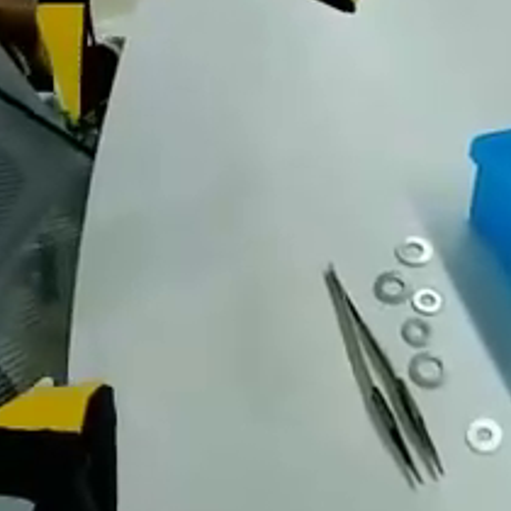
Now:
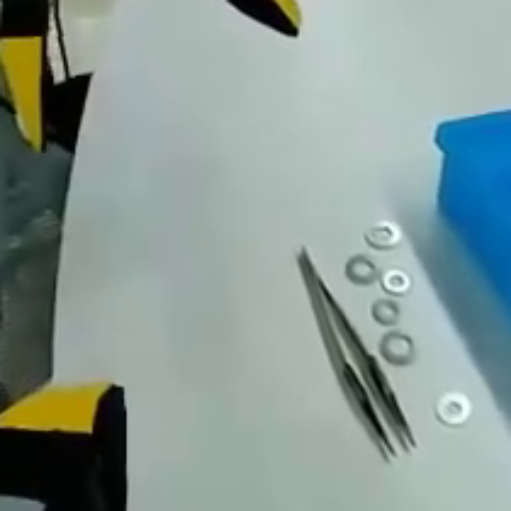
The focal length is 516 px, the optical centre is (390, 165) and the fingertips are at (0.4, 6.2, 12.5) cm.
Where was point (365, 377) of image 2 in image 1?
[393, 401]
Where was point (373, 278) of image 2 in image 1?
[403, 297]
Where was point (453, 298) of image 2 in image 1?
[485, 318]
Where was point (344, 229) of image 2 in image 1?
[373, 246]
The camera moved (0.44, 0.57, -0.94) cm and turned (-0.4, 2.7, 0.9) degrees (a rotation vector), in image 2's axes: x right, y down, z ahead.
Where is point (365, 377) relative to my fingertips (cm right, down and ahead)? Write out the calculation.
In image 1: (393, 401)
Lens distortion: too large to triangulate
Estimated depth ~ 22.2 cm
Right of the camera ~ -1.1 cm
Down from the camera ~ 9.8 cm
Offset = (right, down, depth) - fingertips = (-1.1, 9.8, 22.2) - (0.4, 6.2, 12.5) = (-1.5, 3.6, 9.7) cm
Between the fingers? no
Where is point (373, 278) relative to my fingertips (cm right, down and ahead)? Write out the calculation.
In image 1: (403, 297)
Lens distortion: too large to triangulate
Estimated depth ~ 26.7 cm
Right of the camera ~ -0.9 cm
Down from the camera ~ 6.0 cm
Offset = (right, down, depth) - fingertips = (-0.9, 6.0, 26.7) - (0.4, 6.2, 12.5) = (-1.3, -0.2, 14.2) cm
Between the fingers? no
